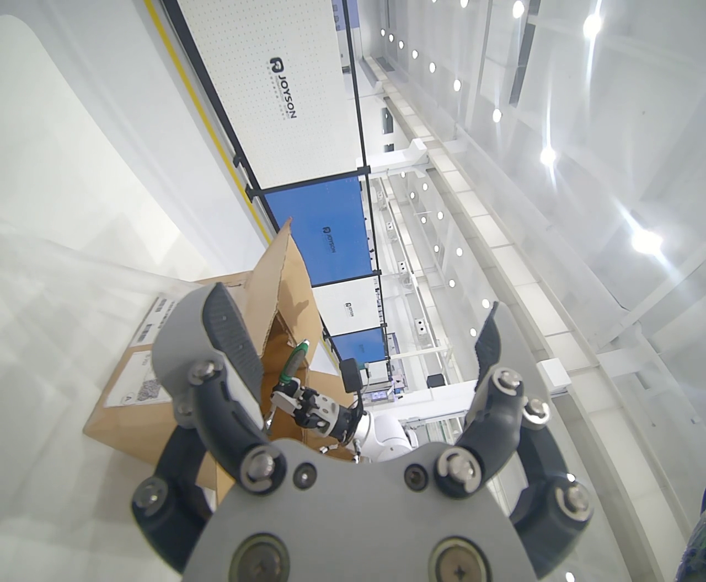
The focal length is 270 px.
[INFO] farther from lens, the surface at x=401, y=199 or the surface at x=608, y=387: the surface at x=401, y=199
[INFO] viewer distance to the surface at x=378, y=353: 16.9 feet
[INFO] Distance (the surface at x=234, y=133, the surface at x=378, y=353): 13.7 feet
